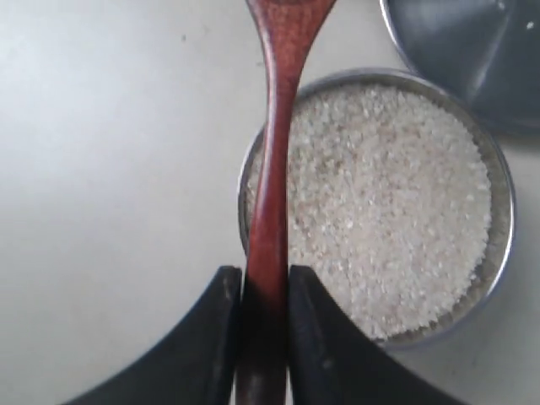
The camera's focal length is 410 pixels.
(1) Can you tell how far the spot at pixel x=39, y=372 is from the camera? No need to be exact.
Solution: About 0.26 m.
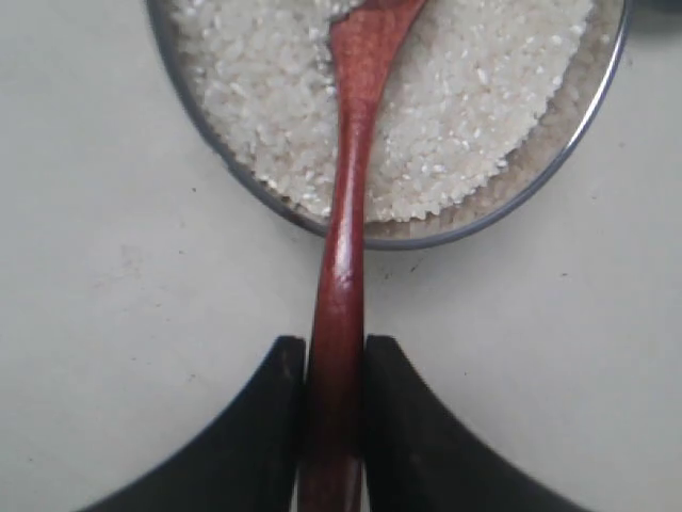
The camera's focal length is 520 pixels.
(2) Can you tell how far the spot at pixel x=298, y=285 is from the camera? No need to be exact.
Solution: About 0.21 m.
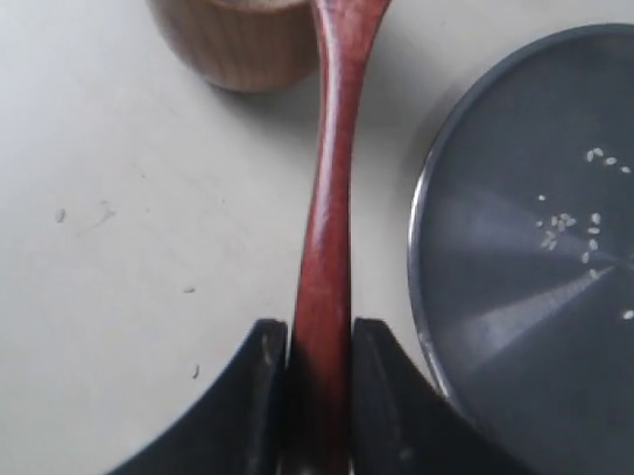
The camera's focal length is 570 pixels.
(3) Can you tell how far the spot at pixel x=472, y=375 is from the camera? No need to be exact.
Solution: About 0.23 m.
